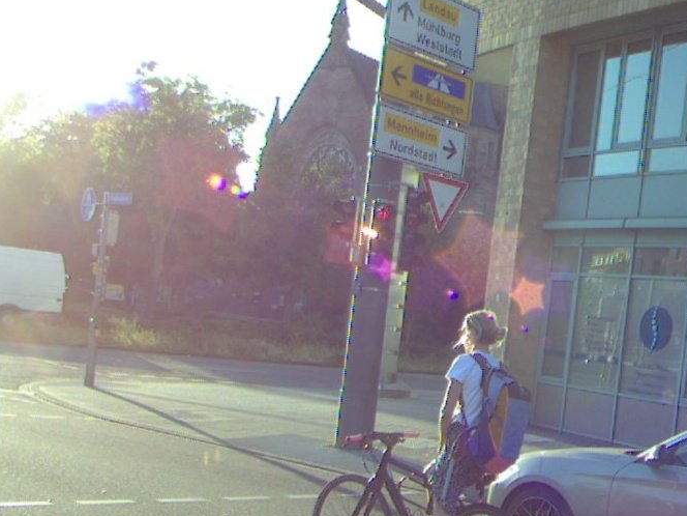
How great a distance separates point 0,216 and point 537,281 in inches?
2645

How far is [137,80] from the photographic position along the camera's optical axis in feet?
174

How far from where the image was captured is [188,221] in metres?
64.1

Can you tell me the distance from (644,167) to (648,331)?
2.64 meters

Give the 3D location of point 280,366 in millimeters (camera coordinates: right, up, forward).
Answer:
(-1979, -3511, 35871)

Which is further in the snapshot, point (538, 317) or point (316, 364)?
point (316, 364)

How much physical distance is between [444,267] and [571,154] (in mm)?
45202

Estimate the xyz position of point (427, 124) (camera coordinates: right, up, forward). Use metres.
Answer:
(1.16, 1.71, 14.02)

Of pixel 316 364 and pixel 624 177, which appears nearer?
pixel 624 177

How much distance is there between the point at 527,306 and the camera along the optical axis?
1840 centimetres

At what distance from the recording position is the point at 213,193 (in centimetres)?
6430

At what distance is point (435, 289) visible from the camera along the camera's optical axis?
62.9 meters

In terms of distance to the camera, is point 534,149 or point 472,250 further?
point 472,250

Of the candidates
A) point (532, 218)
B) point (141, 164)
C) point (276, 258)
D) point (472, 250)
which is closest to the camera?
point (532, 218)

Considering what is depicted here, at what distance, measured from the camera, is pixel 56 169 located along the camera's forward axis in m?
81.4

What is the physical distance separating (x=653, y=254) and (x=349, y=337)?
4493 cm

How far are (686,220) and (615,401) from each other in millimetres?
3186

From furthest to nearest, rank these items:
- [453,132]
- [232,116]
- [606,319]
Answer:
[232,116] > [606,319] > [453,132]

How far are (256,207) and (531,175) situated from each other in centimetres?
4733

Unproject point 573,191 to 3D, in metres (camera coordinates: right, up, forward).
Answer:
(4.12, 1.21, 18.29)

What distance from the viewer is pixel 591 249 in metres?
17.6

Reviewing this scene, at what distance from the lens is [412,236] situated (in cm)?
2384

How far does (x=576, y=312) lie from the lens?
1770cm
